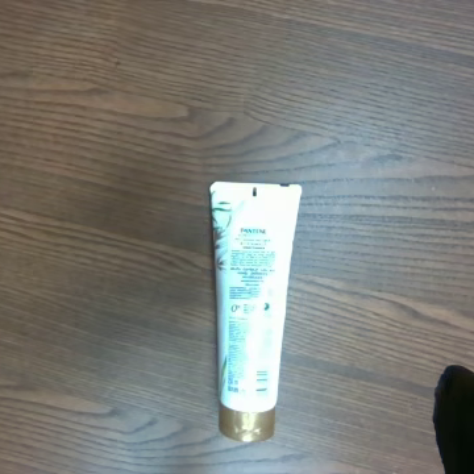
The approach-axis offset between the TCP and the tube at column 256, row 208 is 268 mm.
